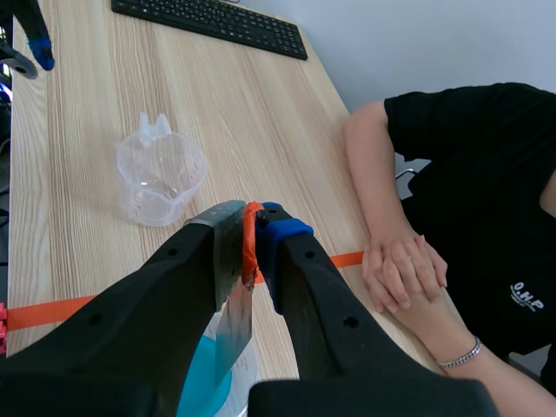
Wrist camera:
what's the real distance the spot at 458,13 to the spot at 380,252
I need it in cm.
57.2 cm.

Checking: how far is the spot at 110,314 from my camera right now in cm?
6.4 cm.

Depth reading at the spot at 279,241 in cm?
10.2 cm.

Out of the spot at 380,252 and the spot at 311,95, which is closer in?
The spot at 380,252.

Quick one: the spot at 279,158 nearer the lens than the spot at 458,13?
Yes.

